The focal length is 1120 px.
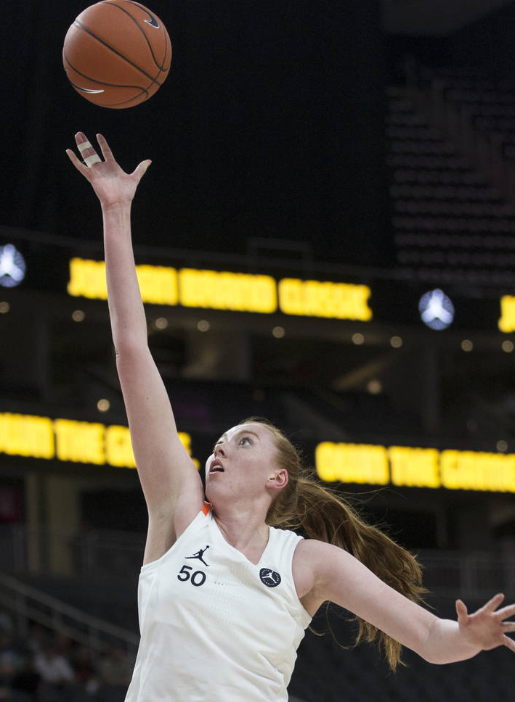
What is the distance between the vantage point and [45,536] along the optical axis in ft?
60.9

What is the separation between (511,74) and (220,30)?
25.8 ft

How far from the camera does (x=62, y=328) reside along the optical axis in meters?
21.7

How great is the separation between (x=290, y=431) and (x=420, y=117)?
11.9 meters

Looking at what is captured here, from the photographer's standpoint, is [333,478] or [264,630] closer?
[264,630]

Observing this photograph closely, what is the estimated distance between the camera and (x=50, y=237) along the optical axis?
20146 mm

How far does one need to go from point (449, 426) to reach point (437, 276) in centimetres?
338

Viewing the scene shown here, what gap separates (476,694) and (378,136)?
1296 cm

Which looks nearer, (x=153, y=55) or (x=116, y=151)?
(x=153, y=55)

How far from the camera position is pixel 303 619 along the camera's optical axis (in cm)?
318

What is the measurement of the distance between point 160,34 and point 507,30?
79.4 feet

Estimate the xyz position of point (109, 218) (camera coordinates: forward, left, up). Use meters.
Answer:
(3.46, 0.46, 0.41)

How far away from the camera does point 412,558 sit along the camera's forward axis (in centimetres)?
352

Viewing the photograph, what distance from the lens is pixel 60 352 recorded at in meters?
23.1

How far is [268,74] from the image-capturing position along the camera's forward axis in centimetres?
2356

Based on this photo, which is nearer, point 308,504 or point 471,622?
point 471,622

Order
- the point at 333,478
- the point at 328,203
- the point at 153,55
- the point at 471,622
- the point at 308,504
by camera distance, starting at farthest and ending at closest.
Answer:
the point at 328,203
the point at 333,478
the point at 153,55
the point at 308,504
the point at 471,622

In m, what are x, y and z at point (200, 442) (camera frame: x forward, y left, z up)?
(18.77, 0.96, -1.54)

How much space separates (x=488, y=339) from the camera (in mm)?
22573

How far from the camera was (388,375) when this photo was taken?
24720mm

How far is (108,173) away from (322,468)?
15.9 metres

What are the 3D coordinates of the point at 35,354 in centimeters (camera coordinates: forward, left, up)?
(2118, 420, -8)

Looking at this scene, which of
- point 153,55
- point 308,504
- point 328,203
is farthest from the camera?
point 328,203
